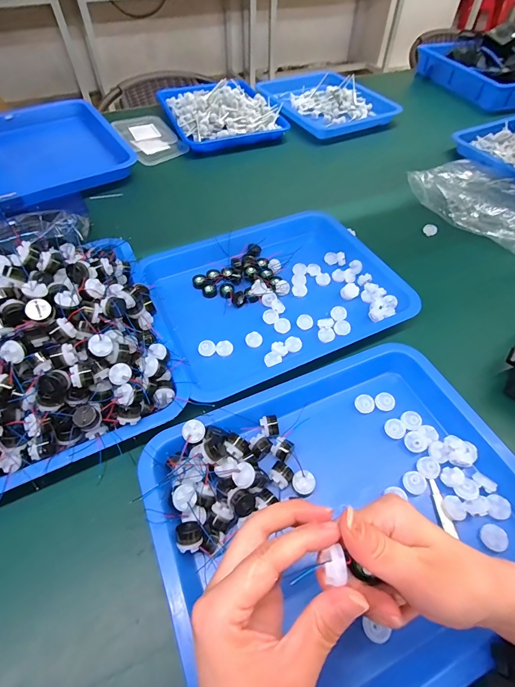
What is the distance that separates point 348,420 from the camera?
384 mm

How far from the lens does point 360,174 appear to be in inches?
33.66

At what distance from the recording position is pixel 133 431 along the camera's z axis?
34.4cm

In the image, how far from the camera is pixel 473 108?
0.946m

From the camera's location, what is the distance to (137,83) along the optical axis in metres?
1.063

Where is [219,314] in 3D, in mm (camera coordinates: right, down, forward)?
(-51, -39, 472)

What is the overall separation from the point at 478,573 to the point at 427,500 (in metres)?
0.148

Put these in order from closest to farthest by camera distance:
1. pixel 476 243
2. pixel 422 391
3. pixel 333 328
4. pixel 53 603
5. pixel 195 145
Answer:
pixel 53 603
pixel 422 391
pixel 333 328
pixel 476 243
pixel 195 145

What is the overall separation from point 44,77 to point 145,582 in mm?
2849

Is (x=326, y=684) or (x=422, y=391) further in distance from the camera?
(x=422, y=391)

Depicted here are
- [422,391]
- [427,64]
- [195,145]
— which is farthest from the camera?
[427,64]

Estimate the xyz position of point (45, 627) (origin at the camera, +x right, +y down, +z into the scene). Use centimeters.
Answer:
(-16.9, 22.6, 27.7)

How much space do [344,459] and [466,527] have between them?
0.397 feet

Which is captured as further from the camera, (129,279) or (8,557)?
(129,279)

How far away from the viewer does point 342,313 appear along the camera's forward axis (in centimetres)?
46.2

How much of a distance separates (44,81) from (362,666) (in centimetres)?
298.3

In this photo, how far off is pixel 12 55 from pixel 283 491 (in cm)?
284.2

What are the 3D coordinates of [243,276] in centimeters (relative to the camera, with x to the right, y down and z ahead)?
(-2.0, -9.6, 49.9)

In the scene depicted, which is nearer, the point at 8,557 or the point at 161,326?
the point at 8,557

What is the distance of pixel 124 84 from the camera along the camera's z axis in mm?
1049

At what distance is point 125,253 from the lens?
50.1 cm

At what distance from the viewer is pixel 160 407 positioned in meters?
0.363

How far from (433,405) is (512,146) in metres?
0.672
